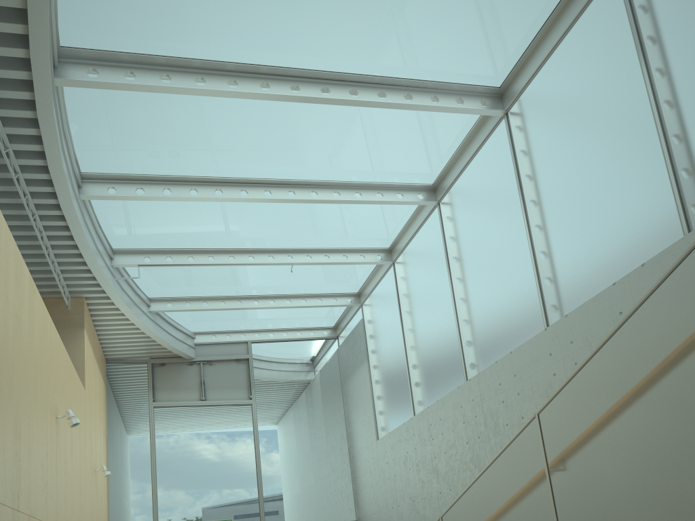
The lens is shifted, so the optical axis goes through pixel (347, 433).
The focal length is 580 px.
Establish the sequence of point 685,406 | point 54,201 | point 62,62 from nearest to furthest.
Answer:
point 685,406
point 62,62
point 54,201

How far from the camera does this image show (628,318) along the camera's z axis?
8.91 ft

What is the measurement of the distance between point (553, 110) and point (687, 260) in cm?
398

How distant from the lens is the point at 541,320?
5849 millimetres

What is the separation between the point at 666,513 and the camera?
2.56 meters

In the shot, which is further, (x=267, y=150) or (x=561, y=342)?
(x=267, y=150)

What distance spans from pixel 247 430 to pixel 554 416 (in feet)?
29.3

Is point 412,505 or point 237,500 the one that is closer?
point 412,505

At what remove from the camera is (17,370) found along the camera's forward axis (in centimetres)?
438

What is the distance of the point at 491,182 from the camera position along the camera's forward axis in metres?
6.63

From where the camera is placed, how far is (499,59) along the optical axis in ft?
19.0

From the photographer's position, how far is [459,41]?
5.49 m

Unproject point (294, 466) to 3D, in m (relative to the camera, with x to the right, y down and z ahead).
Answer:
(-1.07, 0.68, 11.73)

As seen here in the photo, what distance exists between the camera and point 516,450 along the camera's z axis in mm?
3632

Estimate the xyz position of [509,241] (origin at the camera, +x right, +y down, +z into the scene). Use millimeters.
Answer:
(1778, -2101, 6334)

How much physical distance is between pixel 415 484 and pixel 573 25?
5.91 m

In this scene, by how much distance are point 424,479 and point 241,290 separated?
15.2 feet

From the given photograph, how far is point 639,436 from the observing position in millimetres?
2685

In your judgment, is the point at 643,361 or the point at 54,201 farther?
the point at 54,201

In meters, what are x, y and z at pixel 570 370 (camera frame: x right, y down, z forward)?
(2.10, -0.59, 5.42)

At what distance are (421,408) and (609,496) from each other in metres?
5.84

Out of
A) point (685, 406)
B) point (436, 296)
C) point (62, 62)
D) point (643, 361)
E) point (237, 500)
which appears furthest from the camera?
point (237, 500)

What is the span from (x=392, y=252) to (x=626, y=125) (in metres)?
5.01
